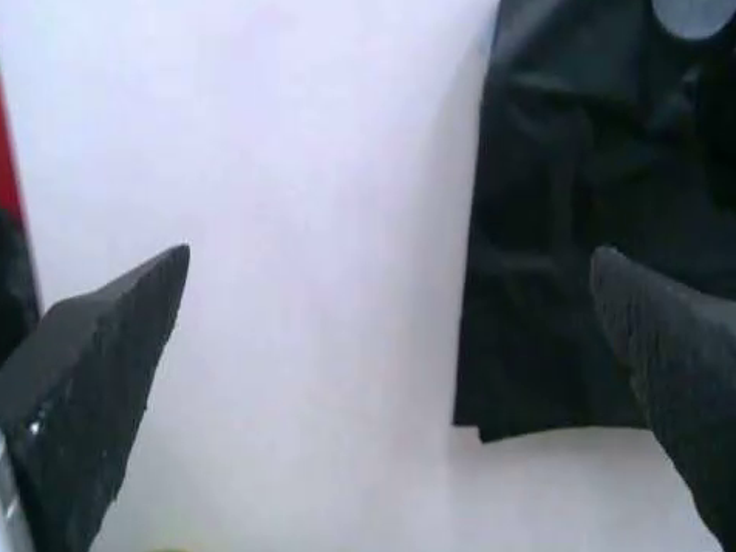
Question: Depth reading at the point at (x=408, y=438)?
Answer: Roughly 0.561 m from the viewpoint.

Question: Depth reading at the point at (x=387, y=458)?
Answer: Roughly 0.566 m from the viewpoint.

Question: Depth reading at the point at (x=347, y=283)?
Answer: Roughly 0.513 m from the viewpoint.

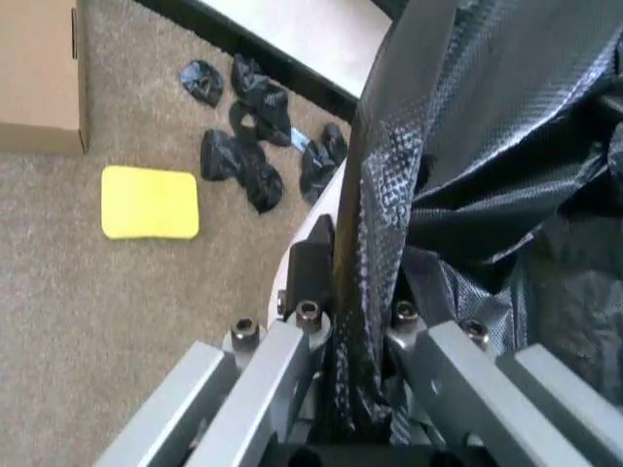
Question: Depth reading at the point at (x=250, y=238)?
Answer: Roughly 0.494 m from the viewpoint.

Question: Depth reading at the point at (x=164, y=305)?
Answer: Roughly 0.417 m from the viewpoint.

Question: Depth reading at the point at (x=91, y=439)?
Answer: Roughly 0.356 m from the viewpoint.

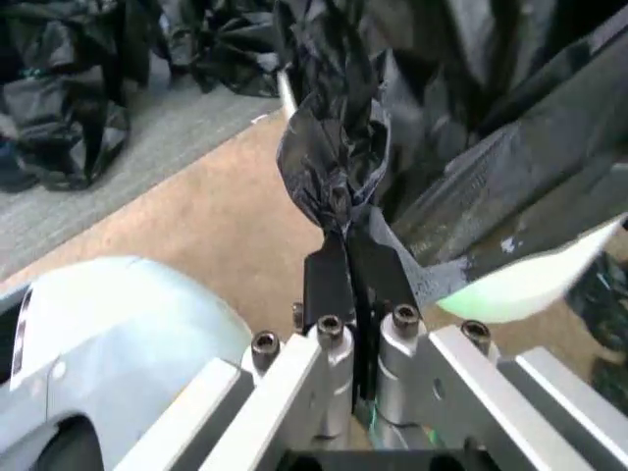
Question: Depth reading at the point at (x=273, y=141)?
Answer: Roughly 0.732 m from the viewpoint.

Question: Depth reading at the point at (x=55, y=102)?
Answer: Roughly 0.747 m from the viewpoint.

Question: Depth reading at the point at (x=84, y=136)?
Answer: Roughly 0.767 m from the viewpoint.

